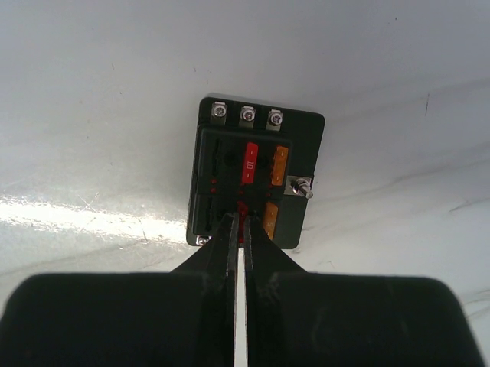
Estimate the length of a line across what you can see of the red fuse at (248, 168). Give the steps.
Physical size ≈ 2.1 cm
Edges: (246, 183), (253, 143)
Size in pixels = √((253 − 246)² + (183 − 143)²) = 41 px
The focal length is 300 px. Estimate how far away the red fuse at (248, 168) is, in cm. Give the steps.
Depth = focal length × physical size ÷ size in pixels = 300 × 2.1 ÷ 41 = 15.4 cm
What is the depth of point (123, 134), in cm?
15.3
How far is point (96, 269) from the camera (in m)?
0.174
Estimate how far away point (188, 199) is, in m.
0.171
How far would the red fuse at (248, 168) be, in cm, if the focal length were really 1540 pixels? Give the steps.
Depth = focal length × physical size ÷ size in pixels = 1540 × 2.1 ÷ 41 = 78.9 cm
